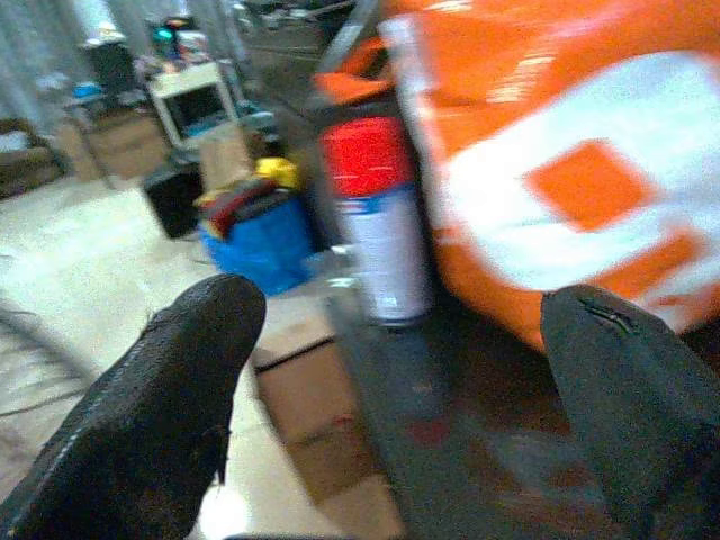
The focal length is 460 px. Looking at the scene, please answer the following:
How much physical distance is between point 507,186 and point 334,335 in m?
0.268

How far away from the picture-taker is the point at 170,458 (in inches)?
2.53

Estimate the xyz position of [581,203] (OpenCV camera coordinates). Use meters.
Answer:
(0.142, -0.045, 0.295)

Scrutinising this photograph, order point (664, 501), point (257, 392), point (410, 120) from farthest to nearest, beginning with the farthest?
point (257, 392)
point (410, 120)
point (664, 501)

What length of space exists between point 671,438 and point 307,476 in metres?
0.929

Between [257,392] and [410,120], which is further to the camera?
[257,392]

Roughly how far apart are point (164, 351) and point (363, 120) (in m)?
0.350

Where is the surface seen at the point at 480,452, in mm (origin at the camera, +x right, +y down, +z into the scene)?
(85, 130, 326)

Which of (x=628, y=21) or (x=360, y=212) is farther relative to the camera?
(x=360, y=212)

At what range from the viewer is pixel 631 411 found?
0.069 meters

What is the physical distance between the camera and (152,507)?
6.1cm

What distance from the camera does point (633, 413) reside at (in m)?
0.069

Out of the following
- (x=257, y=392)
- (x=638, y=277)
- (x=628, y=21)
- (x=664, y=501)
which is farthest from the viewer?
(x=257, y=392)

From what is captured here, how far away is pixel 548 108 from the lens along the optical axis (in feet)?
0.901

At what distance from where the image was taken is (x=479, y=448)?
0.328 m

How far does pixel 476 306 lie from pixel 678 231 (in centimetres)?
16.4

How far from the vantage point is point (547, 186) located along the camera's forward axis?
29.4 centimetres

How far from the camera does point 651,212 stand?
298 millimetres

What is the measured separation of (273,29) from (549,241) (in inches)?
30.07

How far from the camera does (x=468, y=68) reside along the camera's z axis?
0.288 meters

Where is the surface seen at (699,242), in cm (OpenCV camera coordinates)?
(23.6, -2.1, 31.6)

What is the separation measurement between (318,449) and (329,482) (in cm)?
9.8

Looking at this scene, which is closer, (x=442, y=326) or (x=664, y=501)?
(x=664, y=501)
